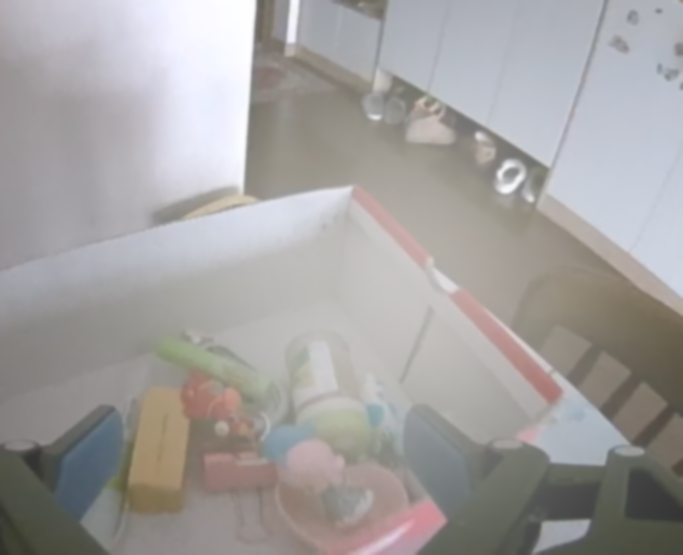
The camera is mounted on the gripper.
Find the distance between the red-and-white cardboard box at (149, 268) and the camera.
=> roughly 337 millimeters
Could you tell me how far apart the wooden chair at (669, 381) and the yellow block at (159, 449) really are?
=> roughly 471 millimeters
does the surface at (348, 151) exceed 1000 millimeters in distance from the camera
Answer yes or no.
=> yes
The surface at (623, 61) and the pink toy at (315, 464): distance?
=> roughly 1810 millimeters
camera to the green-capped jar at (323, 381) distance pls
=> roughly 340 millimeters
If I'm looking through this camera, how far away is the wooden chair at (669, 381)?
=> roughly 486 millimeters
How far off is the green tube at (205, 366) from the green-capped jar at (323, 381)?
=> roughly 76 millimeters
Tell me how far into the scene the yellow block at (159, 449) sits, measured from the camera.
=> roughly 297 millimeters
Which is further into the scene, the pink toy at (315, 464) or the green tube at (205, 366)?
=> the green tube
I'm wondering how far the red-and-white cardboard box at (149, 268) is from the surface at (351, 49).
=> roughly 2511 millimeters
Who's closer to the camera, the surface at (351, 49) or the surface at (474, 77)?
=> the surface at (474, 77)
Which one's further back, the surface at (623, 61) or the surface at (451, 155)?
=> the surface at (451, 155)
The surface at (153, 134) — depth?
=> roughly 1137 millimeters
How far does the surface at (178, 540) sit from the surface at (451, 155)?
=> roughly 2245 millimeters
